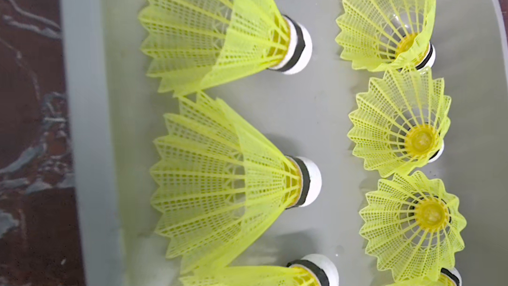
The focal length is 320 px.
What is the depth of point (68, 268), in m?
0.125
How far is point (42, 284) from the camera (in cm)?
12.0
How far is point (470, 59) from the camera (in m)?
0.237
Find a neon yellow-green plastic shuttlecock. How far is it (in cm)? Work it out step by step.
Location: (399, 118)
Endpoints: (353, 126), (448, 118)
Size in the image = √((448 - 353)² + (126 - 118)²) = 95 px
Real size ≈ 5.8 cm
Depth = focal length × real size / size in the image = 320 × 5.8 / 95 = 19.5 cm
